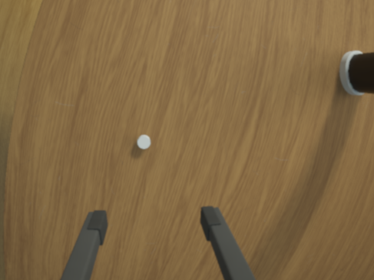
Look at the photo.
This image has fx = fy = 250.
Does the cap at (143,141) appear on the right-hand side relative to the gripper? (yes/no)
No
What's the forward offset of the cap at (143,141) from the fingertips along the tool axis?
21.2 centimetres
